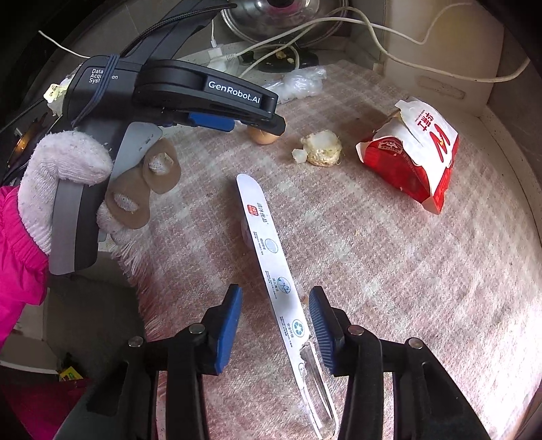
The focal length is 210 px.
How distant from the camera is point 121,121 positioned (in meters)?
0.085

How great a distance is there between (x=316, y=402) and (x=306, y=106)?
321mm

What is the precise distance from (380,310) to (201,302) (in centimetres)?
14.0

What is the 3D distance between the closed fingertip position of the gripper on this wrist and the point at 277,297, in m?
0.004

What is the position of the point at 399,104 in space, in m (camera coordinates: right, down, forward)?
(0.125, -0.130, 0.148)

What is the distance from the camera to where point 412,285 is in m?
0.140

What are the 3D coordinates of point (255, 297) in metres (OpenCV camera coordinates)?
(-0.013, 0.047, 0.154)

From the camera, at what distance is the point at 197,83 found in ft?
0.264

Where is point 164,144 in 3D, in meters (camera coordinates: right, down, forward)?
(-0.072, -0.060, 0.116)

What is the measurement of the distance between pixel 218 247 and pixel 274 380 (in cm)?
11.6

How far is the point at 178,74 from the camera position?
7.1 cm

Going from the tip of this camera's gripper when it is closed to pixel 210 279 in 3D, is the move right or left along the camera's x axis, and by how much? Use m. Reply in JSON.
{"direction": "left", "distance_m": 0.052}

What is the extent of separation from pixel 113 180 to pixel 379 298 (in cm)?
20.3

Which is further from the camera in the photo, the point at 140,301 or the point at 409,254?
the point at 140,301

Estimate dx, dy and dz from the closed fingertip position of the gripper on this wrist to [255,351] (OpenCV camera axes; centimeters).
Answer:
(-1.3, 4.6, 0.3)

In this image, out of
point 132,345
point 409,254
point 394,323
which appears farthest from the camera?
point 409,254

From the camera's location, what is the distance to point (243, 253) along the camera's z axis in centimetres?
17.0

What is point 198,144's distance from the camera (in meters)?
0.236

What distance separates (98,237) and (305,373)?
158 mm

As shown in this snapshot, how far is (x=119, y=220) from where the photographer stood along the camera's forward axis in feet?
0.362

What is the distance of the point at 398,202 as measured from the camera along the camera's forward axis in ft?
0.562

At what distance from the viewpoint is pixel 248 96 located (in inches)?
4.08

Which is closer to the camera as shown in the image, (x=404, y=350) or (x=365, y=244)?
(x=404, y=350)

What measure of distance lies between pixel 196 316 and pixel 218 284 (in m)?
0.032

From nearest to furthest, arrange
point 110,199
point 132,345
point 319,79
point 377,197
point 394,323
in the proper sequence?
point 132,345 < point 110,199 < point 394,323 < point 377,197 < point 319,79

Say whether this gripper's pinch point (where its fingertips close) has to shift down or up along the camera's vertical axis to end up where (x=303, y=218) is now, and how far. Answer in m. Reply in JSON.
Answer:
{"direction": "up", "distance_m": 0.051}

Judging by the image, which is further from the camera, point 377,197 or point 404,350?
point 377,197
